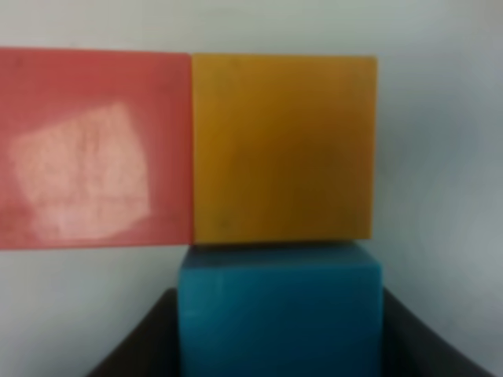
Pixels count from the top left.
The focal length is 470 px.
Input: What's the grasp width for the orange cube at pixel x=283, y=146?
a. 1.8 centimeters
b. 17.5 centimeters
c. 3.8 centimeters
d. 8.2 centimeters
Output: c
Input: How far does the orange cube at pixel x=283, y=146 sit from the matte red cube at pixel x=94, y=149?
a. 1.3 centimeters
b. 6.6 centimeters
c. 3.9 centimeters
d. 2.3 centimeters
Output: c
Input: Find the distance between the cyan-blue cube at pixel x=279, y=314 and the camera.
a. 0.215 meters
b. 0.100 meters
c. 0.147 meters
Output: b
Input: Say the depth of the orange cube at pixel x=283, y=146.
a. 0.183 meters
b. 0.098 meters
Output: b
